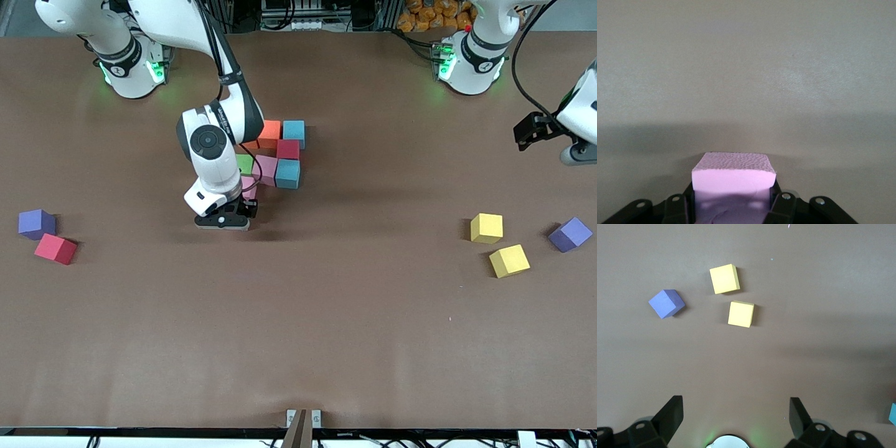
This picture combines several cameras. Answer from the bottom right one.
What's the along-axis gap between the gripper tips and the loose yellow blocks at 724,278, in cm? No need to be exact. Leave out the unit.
32
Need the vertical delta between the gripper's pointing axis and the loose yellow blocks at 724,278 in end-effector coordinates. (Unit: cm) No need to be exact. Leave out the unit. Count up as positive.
19
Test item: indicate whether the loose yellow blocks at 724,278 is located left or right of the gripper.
left
